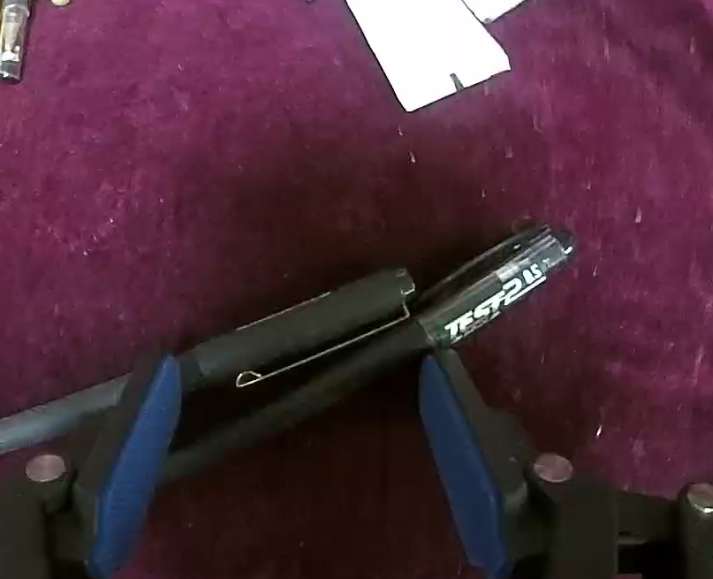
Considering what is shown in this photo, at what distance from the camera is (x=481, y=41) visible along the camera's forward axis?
152mm

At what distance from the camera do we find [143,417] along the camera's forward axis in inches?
3.61

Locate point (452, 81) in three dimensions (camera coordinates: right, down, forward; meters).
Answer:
(0.029, -0.060, 0.150)

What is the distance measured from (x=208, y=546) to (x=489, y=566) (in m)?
0.08

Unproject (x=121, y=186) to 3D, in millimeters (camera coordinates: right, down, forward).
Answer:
(-68, -29, 147)

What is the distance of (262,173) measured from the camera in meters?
0.15

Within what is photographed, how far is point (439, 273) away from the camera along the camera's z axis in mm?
139

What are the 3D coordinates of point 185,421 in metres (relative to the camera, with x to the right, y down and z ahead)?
(-0.042, 0.034, 0.130)

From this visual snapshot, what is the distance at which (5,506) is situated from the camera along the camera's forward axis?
63 mm

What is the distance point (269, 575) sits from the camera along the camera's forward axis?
12.1 centimetres

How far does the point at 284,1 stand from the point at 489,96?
7.5cm

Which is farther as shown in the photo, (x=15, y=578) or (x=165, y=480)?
(x=165, y=480)

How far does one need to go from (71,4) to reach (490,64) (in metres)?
0.15

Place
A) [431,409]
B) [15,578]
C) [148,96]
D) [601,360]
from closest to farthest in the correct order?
[15,578] < [431,409] < [601,360] < [148,96]

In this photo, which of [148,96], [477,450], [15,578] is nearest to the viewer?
[15,578]

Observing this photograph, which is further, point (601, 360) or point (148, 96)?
point (148, 96)

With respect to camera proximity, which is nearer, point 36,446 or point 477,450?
point 477,450

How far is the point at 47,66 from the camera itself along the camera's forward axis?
6.24 inches

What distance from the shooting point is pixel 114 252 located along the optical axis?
5.60 inches

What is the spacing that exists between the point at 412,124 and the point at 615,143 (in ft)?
0.20

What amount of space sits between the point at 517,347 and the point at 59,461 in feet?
0.35

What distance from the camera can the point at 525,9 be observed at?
0.16 m

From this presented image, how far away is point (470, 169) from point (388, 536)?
3.84 inches
